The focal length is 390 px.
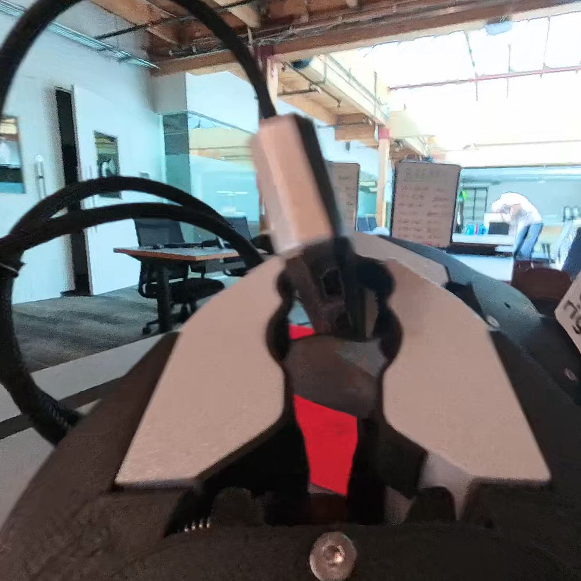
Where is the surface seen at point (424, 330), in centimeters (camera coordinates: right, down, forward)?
(3.3, 1.0, 8.9)

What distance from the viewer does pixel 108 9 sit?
4.553 meters

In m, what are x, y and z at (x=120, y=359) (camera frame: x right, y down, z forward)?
(-0.313, 0.131, 0.782)

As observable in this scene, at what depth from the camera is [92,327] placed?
144.51 inches

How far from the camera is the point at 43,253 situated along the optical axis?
4.799m

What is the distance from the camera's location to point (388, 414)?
7.1 cm

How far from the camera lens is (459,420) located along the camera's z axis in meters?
0.068

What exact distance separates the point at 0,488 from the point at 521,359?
50.6 cm

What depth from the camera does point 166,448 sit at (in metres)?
0.070

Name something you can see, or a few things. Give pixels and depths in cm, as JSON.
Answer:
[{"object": "silver HDMI plug", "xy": [294, 189], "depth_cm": 8.9}, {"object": "switch", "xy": [322, 294], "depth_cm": 10.6}]

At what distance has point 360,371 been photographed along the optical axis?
4.72 inches

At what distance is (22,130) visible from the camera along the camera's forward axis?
4.538m
